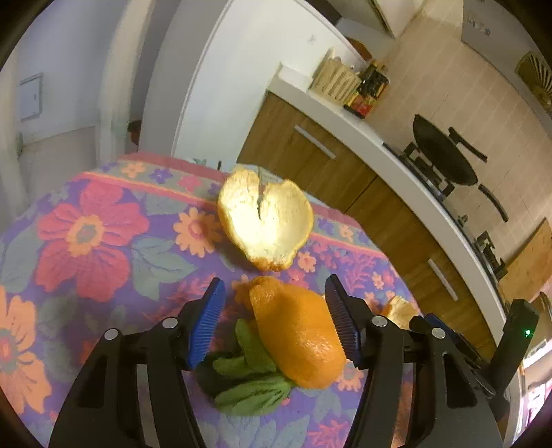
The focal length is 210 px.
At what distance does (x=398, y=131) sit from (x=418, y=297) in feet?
2.510

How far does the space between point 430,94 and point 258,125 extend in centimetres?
83.1

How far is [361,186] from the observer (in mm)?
477

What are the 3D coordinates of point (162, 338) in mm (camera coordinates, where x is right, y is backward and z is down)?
(-42, -63, 41)

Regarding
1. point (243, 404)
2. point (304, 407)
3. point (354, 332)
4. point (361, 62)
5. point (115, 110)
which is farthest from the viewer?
point (361, 62)

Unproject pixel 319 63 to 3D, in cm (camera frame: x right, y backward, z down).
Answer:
(14.8, -55.0, -56.1)

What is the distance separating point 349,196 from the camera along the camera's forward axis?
1.660 ft

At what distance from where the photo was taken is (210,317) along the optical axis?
0.293ft

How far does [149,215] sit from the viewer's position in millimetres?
185

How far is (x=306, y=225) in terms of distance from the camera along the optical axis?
21.5 cm

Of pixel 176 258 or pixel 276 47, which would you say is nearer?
pixel 176 258

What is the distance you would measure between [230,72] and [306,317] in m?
0.535

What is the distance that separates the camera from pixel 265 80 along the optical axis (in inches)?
19.56

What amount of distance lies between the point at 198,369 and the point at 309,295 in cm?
10.3

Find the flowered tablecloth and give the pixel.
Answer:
(86, 248)

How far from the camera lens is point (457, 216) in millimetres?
442

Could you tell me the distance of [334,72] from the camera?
0.533 m

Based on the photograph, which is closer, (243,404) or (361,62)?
(243,404)
